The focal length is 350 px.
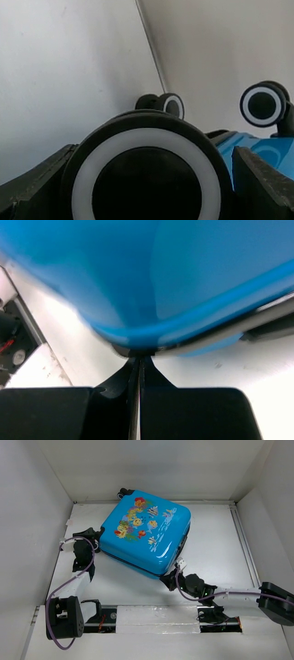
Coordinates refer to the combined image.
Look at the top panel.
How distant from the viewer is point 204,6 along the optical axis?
52.5cm

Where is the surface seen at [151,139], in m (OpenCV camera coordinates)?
(0.001, 0.009, 0.106)

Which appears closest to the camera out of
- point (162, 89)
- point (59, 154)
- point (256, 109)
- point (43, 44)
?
point (59, 154)

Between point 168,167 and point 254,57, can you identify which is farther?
point 254,57

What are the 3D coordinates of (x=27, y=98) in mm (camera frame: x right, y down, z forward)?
(-105, -11, 318)

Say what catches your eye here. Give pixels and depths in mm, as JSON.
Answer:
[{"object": "black wheel", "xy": [147, 204], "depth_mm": 105}]

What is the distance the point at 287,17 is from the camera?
0.484 metres

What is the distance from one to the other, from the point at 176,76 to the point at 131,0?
17.0 cm

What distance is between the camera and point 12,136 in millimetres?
300

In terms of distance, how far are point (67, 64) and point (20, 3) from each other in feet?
0.245

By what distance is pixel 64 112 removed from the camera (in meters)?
0.360

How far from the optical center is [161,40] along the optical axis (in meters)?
0.591

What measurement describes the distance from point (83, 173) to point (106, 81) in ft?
1.087

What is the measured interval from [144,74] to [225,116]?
7.49 inches

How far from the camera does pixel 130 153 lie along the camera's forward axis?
106 millimetres

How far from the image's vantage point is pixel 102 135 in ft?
0.347

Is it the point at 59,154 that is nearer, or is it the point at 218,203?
the point at 218,203

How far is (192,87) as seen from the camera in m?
0.623
